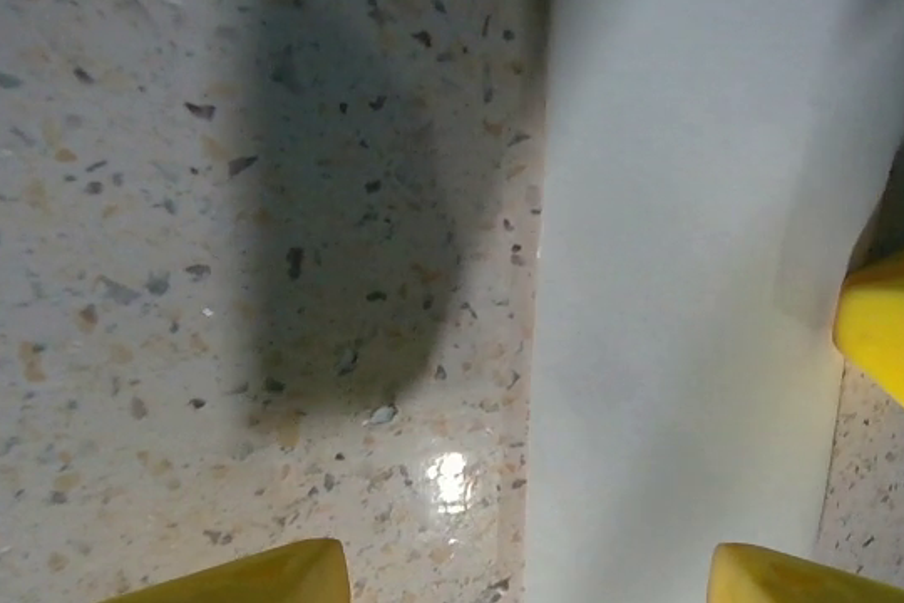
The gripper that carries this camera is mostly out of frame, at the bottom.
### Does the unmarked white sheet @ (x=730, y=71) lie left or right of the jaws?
right

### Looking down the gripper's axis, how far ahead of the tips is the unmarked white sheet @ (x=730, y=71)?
0.06 m

